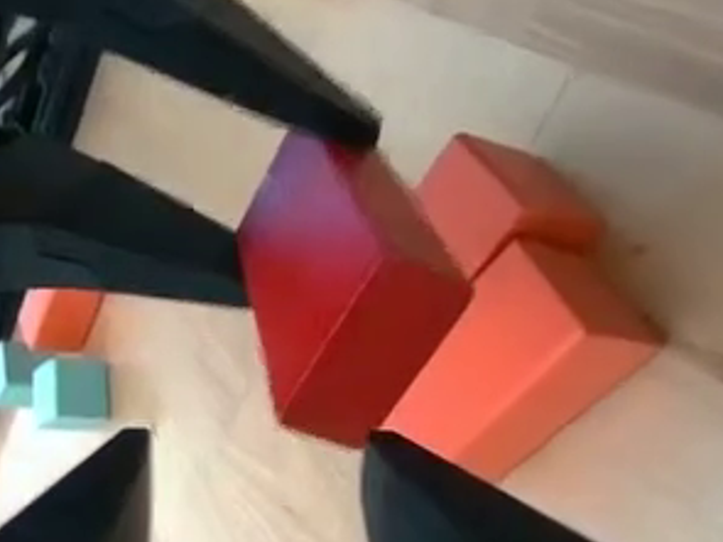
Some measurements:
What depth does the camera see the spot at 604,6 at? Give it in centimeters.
Around 21.5 centimetres.

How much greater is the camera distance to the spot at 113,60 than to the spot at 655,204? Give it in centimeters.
Around 23.5 centimetres.

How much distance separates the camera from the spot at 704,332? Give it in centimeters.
Around 18.6 centimetres.

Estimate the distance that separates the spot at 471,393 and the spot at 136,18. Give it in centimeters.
Around 11.2 centimetres.

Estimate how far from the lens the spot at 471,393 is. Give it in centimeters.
Around 18.9 centimetres.

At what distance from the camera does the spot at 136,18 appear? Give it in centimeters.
Around 12.2 centimetres.

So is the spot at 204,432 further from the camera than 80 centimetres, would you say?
No.

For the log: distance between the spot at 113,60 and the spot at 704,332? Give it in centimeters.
Around 35.0 centimetres.

